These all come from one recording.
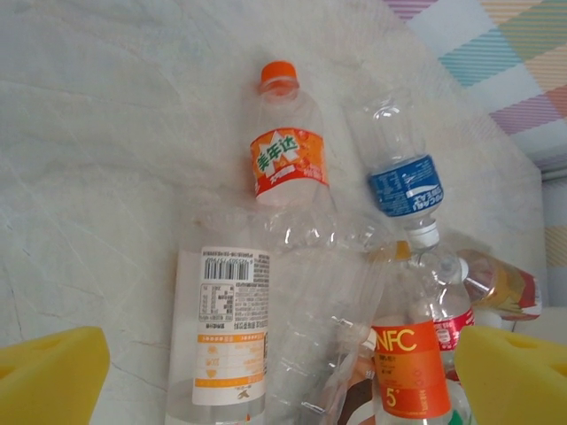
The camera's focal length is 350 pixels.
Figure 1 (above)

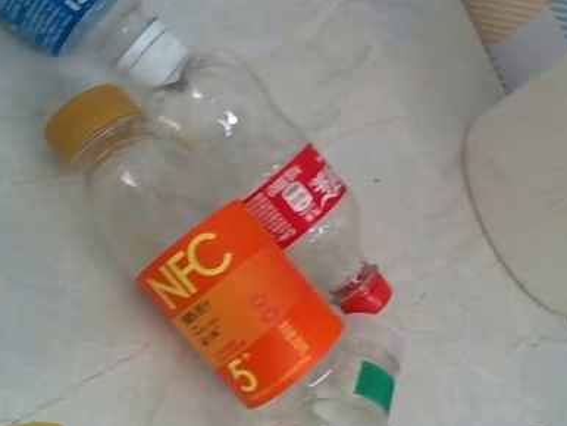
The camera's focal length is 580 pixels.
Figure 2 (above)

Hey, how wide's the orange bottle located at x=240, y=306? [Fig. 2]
about 4.9 centimeters
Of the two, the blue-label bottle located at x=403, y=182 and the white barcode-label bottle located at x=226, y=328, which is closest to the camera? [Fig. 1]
the white barcode-label bottle
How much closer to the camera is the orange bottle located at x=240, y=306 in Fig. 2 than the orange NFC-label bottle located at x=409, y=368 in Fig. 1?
6.2 centimeters
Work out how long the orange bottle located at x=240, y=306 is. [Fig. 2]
about 14.5 centimeters
